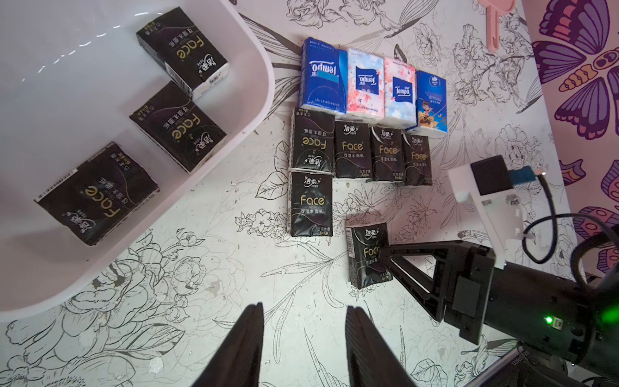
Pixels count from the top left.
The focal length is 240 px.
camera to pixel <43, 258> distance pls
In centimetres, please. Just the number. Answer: 18.0
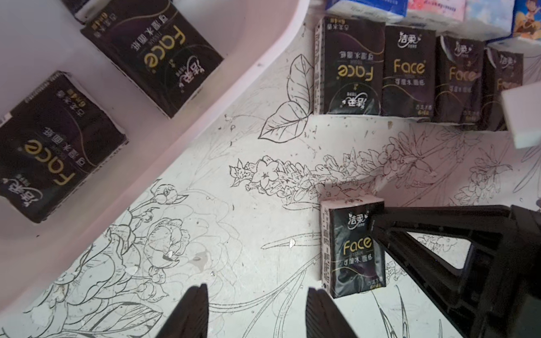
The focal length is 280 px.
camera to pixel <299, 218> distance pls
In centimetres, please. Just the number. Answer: 21.6
